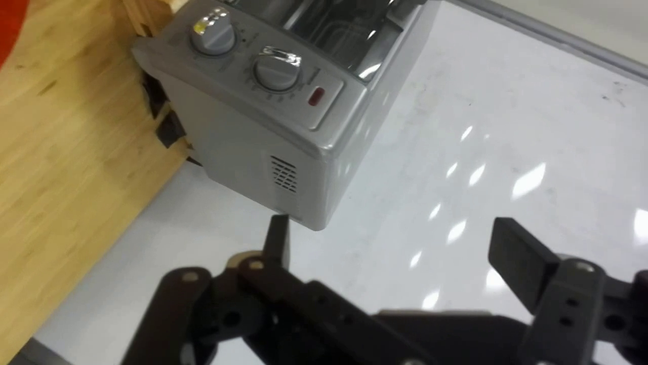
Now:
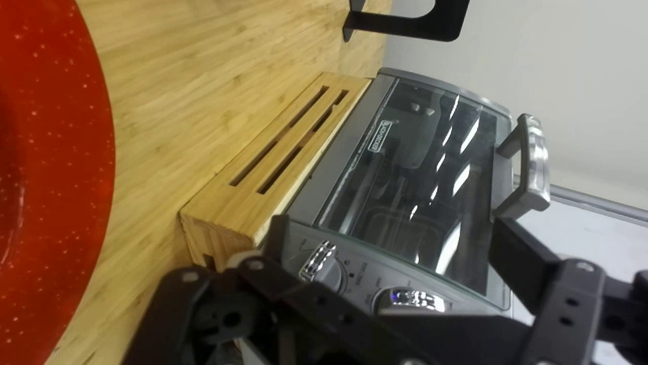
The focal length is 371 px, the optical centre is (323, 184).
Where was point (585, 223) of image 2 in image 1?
[554, 64]
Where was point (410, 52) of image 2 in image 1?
out of view
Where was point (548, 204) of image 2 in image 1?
out of view
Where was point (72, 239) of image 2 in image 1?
out of view
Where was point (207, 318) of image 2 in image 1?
on the gripper
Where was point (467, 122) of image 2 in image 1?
out of view
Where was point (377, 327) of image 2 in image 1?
on the gripper
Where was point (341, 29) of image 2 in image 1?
out of view
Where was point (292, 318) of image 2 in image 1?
on the gripper
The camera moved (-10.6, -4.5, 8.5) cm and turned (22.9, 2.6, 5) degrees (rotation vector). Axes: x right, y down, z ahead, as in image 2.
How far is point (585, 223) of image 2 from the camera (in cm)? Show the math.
Same point in image 1: (554, 64)
Lens distortion: small
Corrected for the turn = (554, 64) rotated by (-22.9, -2.6, -5) degrees = (516, 200)
Disparity in x = 516 - 585 = -69 px
Pixels from centre = 516 - 323 = 193 px
Depth = (focal length * move right - pixels from centre * move ahead) / disparity = (371 * (-10.6) - 193 * 8.5) / (-69) = (-3932.6 - 1640.5) / (-69) = -5573.1 / (-69) = 80.8 cm
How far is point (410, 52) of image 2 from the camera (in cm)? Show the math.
Same point in image 1: out of view, so can't triangulate
Depth by eye: about 89.0 cm
